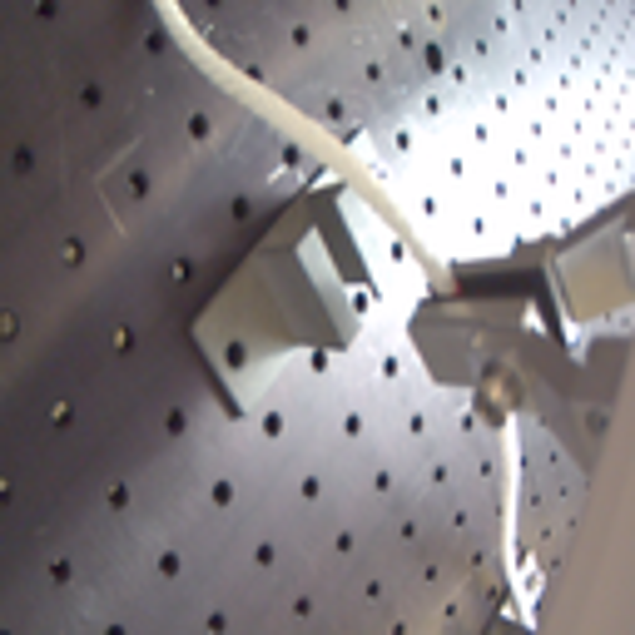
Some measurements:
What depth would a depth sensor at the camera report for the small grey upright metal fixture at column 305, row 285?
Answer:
It's roughly 153 mm from the lens.
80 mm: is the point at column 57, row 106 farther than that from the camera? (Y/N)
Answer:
Y
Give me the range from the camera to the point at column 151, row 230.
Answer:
Approximately 149 mm.
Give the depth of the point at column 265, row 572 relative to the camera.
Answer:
Depth: 175 mm.
